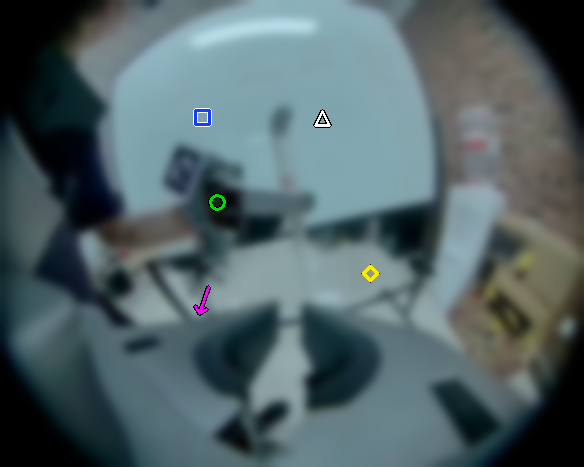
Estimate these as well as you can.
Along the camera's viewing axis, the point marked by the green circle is 0.151 m out.
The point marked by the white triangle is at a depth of 0.283 m.
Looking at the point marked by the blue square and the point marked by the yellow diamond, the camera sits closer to the point marked by the blue square.
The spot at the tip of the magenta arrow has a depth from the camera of 1.168 m.
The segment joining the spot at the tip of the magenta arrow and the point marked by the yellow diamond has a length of 1.793 m.
